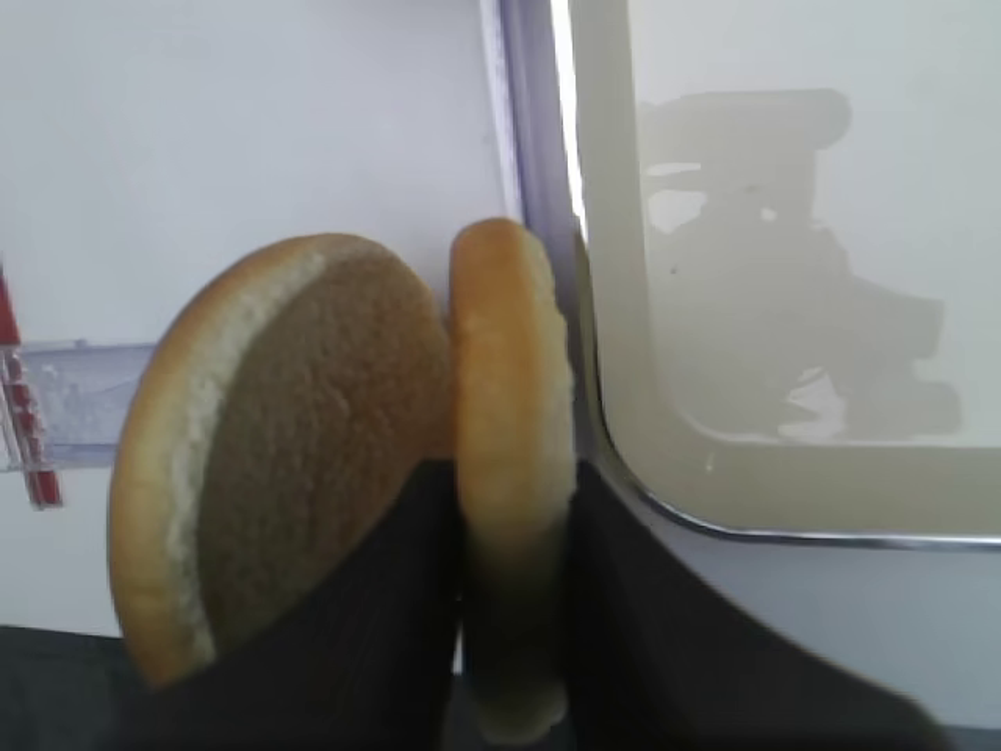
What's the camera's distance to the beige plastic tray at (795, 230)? approximately 16.2 cm
